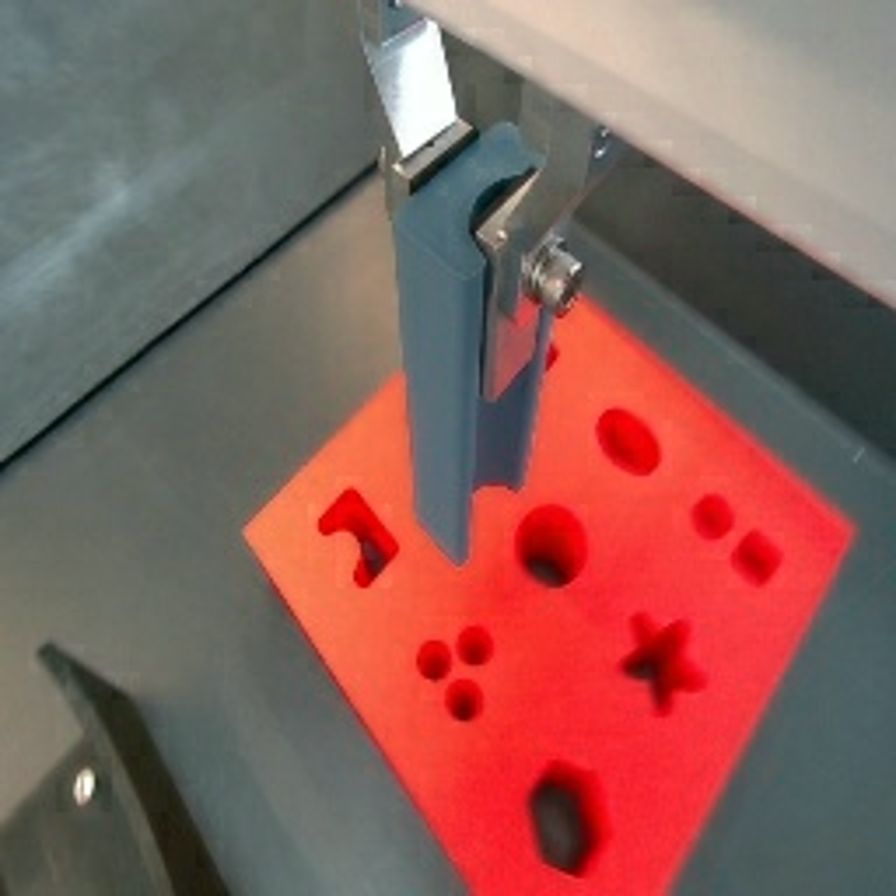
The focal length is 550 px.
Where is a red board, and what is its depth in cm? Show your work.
Position in the image: (617, 631)
Edge pixels: (395, 767), (734, 428)
Size in pixels = √((734 − 395)² + (767 − 428)²) = 479 px
Real size ≈ 22.8 cm
Distance = focal length × real size / size in pixels = 550 × 22.8 / 479 = 26.2 cm
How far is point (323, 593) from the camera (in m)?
0.277
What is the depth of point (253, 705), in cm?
30.3
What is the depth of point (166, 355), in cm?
40.8
